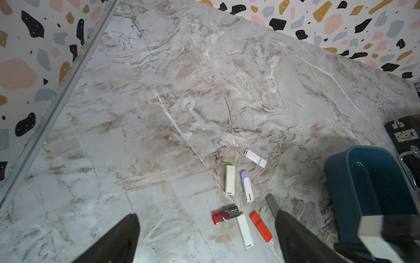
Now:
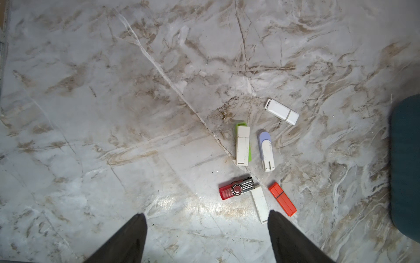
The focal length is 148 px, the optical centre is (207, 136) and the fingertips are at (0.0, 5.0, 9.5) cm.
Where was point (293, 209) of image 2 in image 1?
[270, 236]
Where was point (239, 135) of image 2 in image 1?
[228, 172]
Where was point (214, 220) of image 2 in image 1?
[207, 245]
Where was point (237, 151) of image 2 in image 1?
[226, 184]
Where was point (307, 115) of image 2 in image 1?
[272, 162]
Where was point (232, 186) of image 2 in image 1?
[222, 212]
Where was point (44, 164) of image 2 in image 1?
[68, 185]
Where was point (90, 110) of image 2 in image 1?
[118, 145]
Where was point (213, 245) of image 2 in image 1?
out of view
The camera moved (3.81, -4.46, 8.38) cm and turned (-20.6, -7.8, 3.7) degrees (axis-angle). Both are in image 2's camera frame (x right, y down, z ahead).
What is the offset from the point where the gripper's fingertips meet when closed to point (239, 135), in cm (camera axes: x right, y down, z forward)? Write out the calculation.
Same point in image 1: (228, 172)
Lens distortion: small, but non-square pixels can throw off triangulation
Depth ≈ 21.9 cm
Right of the camera = (x - centre x) × depth / focal length = (239 - 207) × 21.9 / 148 = 4.7 cm
Down from the camera = (y - centre y) × depth / focal length = (135 - 136) × 21.9 / 148 = -0.1 cm
Offset = (right, down, depth) - fingertips = (4.7, -0.1, 21.9) - (0.0, 5.0, 9.5) = (4.7, -5.1, 12.4) cm
Between the fingers? no
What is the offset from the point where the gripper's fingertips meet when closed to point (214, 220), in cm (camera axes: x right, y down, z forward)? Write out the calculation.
Same point in image 1: (207, 245)
Lens distortion: small
Without the rotation = (207, 245) rotated by (20.6, 7.8, -3.7) degrees = (230, 178)
Parallax in y = 178 - 220 = -42 px
Pixels from centre = 178 - 136 = 42 px
Depth = (focal length × move down - pixels from centre × move ahead) / parallax = (148 × (-4.46) - 42 × 8.38) / (-42) = (-660.08 - 351.96) / (-42) = -1012.04 / (-42) = 24.1 cm
Right of the camera ≈ 1.2 cm
Down from the camera ≈ 12.8 cm
Offset = (right, down, depth) - fingertips = (1.2, 12.8, 24.1) - (0.0, 5.0, 9.5) = (1.2, 7.8, 14.6) cm
Between the fingers? no
